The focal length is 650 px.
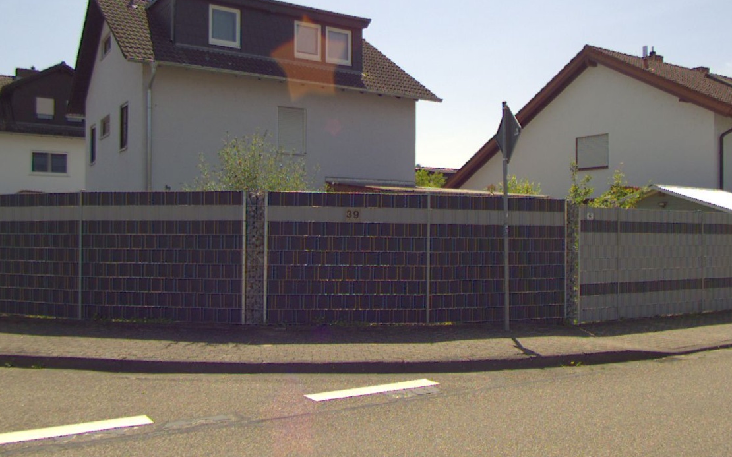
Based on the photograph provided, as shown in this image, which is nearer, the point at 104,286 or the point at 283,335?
the point at 283,335

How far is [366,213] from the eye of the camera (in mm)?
9312

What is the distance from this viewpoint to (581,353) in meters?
8.06

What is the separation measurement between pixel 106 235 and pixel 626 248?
339 inches

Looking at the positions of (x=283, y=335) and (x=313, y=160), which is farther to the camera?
(x=313, y=160)

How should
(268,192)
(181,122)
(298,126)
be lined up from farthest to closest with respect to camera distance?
(298,126), (181,122), (268,192)

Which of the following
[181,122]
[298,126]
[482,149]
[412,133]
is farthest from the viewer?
[482,149]

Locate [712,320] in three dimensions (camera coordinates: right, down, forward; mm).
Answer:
(5717, 1467, 11161)

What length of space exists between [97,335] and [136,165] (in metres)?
9.45

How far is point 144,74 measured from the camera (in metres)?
16.6

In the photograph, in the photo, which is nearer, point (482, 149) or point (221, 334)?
point (221, 334)

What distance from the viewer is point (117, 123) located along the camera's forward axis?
18.6 metres

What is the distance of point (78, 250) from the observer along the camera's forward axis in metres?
9.27

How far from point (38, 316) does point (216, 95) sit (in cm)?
976

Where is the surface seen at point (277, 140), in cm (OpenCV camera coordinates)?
(-264, -250, 1895)

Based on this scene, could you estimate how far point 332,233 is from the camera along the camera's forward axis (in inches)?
365

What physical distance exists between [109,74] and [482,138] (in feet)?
54.7

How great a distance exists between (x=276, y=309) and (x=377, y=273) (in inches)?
60.0

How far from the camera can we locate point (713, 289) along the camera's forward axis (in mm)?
13093

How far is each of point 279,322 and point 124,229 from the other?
8.53 ft

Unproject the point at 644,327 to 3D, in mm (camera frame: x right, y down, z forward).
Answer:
(4282, 1463, 10330)

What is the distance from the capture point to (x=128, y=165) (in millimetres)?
17335

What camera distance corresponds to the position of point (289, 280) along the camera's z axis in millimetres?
9206
